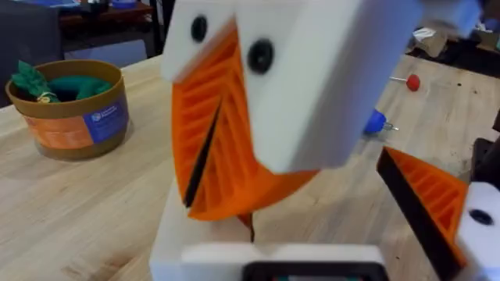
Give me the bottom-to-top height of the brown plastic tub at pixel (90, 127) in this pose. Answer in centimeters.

It's 9.6 centimeters tall.

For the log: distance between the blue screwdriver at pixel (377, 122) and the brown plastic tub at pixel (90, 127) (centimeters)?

Just about 44.0 centimeters.

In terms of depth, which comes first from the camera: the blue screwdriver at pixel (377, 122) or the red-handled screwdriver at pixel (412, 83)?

The blue screwdriver is closer.

